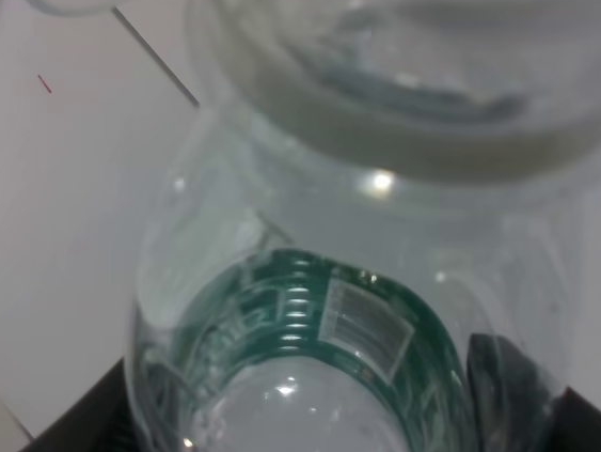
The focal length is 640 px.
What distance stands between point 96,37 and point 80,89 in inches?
1.32

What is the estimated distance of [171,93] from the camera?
32.1 centimetres

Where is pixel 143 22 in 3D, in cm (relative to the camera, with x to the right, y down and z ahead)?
(-7.5, -9.7, 31.3)

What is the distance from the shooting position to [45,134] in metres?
0.384

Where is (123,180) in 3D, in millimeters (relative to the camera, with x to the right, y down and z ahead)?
(-98, -25, 359)

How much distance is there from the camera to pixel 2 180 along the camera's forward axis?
42.0cm

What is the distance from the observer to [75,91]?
356 mm

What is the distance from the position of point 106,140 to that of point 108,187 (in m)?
0.027

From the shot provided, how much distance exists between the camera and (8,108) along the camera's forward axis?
0.393 m

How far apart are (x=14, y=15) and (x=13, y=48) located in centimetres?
2.3

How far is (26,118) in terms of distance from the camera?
0.387 metres

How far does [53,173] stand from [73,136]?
34 mm

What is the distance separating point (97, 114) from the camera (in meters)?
0.354

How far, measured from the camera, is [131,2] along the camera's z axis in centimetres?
31.2

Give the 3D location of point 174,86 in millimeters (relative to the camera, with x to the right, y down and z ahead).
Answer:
(-62, -69, 318)

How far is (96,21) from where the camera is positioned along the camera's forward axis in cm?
32.9
